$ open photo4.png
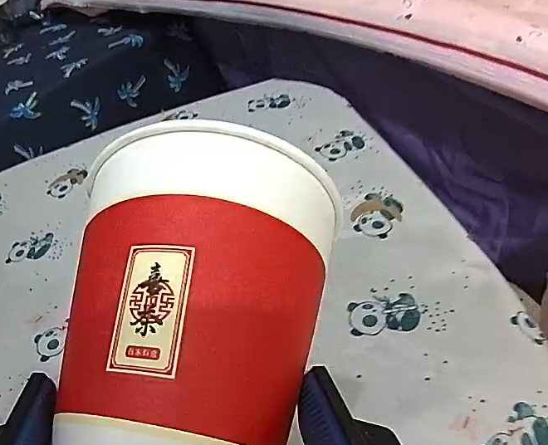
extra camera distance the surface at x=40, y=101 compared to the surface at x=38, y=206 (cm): 25.0
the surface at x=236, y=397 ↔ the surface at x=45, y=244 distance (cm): 26.8
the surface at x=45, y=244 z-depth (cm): 31.9
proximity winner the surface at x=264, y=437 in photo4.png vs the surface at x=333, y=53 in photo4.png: surface at x=264, y=437 in photo4.png
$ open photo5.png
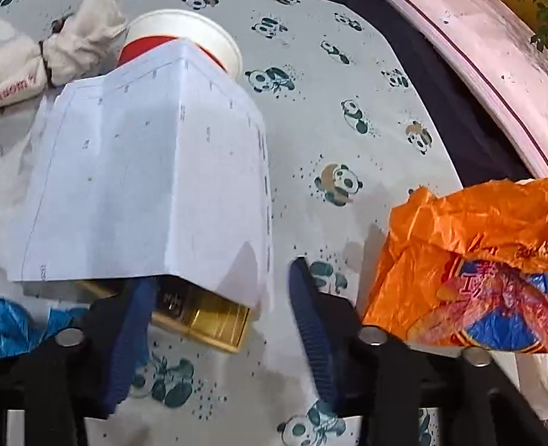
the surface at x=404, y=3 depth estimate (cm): 39.3
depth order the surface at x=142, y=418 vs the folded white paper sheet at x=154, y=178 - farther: surface at x=142, y=418
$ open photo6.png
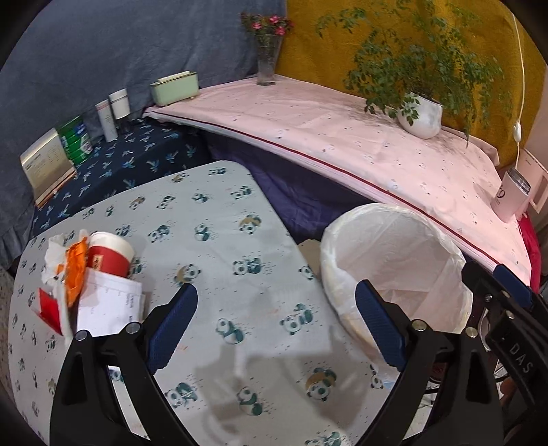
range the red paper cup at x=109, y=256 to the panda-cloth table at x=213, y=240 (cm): 14.6
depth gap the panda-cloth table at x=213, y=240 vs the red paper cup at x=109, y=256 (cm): 8.2
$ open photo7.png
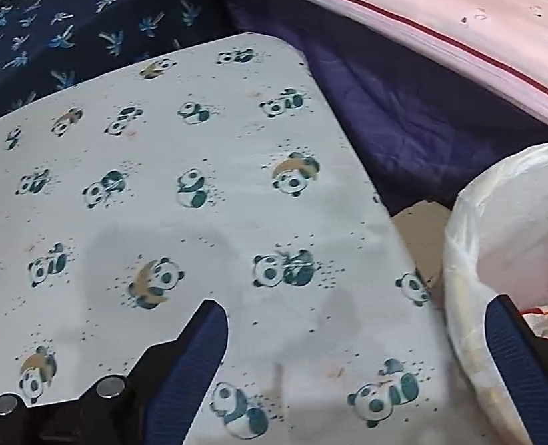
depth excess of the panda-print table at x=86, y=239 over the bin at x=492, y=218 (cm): 3.6
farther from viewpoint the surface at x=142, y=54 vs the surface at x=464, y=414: surface at x=142, y=54
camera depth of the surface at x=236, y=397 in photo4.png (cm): 9.5
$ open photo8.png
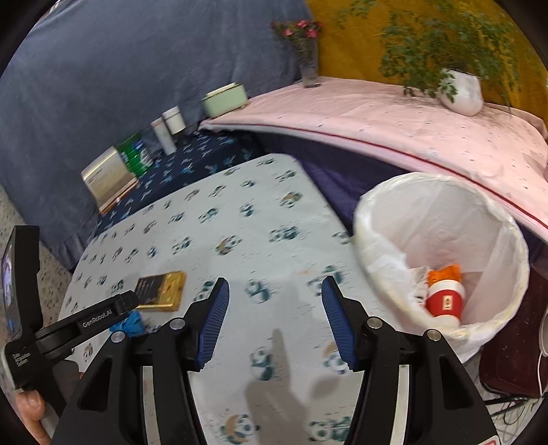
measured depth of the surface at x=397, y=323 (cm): 15.7
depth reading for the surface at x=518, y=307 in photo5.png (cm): 14.7
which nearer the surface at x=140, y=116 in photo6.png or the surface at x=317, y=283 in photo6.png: surface at x=317, y=283 in photo6.png
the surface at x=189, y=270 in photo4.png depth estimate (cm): 10.1
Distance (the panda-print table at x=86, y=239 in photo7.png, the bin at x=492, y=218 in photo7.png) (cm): 26.9
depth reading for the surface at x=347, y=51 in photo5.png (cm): 32.1
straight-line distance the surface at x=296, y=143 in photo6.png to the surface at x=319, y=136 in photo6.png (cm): 6.0
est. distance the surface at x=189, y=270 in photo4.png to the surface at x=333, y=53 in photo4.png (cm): 60.9
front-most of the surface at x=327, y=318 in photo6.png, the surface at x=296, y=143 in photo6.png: surface at x=327, y=318 in photo6.png
